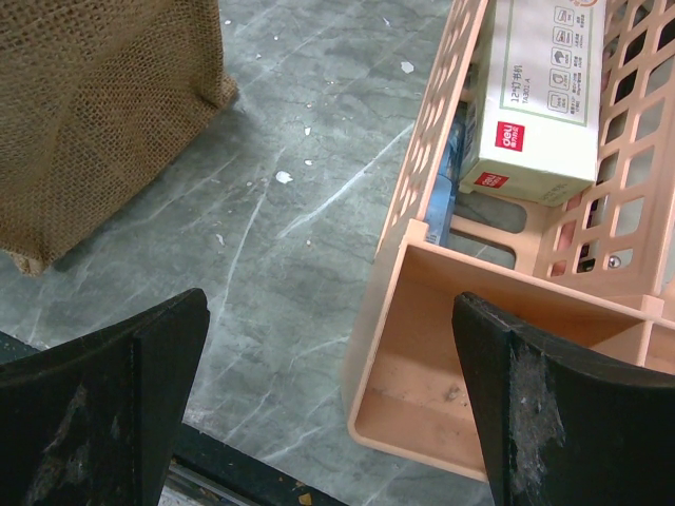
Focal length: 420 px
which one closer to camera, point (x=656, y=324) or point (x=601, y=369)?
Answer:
point (x=601, y=369)
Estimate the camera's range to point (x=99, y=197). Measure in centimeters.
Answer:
19.5 cm
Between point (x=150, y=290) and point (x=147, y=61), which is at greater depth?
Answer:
point (x=150, y=290)
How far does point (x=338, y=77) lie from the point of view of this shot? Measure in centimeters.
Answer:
23.1 cm
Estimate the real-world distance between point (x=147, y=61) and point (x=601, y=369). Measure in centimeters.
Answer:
18.7 cm
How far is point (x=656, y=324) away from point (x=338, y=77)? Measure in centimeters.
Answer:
18.8 cm
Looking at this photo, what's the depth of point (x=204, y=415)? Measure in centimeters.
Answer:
20.3 cm
